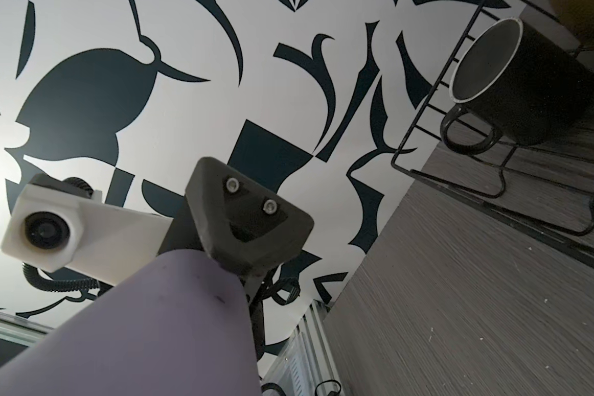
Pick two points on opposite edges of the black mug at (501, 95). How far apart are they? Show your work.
Physical span ~ 11.1 cm
Edges: (458, 64), (555, 134)
Apparent span = sqrt((555 - 458)**2 + (134 - 64)**2) = 120 px
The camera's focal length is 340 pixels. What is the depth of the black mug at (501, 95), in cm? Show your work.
Depth = focal length * physical span / apparent span = 340 * 11.1 / 120 = 31.4 cm
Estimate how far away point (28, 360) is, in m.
0.07
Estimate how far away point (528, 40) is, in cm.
28.7
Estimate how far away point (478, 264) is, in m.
0.40
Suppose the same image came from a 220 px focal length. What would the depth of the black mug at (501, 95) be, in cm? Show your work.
Depth = focal length * physical span / apparent span = 220 * 11.1 / 120 = 20.4 cm
